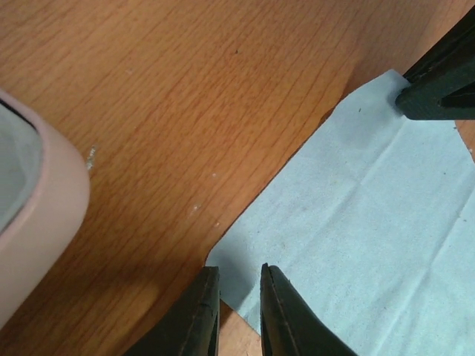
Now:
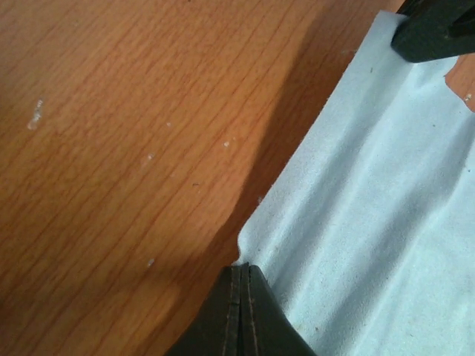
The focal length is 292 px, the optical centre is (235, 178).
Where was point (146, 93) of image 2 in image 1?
[194, 144]
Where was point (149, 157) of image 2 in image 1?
[195, 207]
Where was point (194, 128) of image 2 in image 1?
[237, 179]
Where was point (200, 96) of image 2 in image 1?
[243, 147]
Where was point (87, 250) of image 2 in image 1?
[134, 300]
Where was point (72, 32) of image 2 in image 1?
[125, 80]
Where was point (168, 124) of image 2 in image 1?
[213, 174]
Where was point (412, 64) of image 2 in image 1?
moved
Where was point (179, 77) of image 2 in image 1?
[225, 128]
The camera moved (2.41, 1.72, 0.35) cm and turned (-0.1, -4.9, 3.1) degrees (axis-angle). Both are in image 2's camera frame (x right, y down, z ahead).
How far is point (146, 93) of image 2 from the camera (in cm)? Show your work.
Match in image 1: (194, 144)
Lens distortion: small
Without the rotation = (194, 144) rotated by (0.1, 4.9, -3.1) degrees = (217, 145)
Disparity in x = 217 − 146 = 71 px
Pixels from centre = 217 − 235 = -18 px
Depth = (focal length × move right − pixels from centre × move ahead) ÷ disparity = (292 × 2.41 − (-18) × 0.35) ÷ 71 = (703.72 − (-6.3)) ÷ 71 = 710.02 ÷ 71 = 10.0 cm
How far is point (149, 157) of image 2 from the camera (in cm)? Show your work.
Match in image 1: (195, 207)
Lens distortion: small
Without the rotation = (195, 207) rotated by (0.1, 4.9, -3.1) degrees = (222, 208)
Disparity in x = 222 − 149 = 73 px
Pixels from centre = 222 − 235 = -13 px
Depth = (focal length × move right − pixels from centre × move ahead) ÷ disparity = (292 × 2.41 − (-13) × 0.35) ÷ 73 = (703.72 − (-4.55)) ÷ 73 = 708.27 ÷ 73 = 9.7 cm
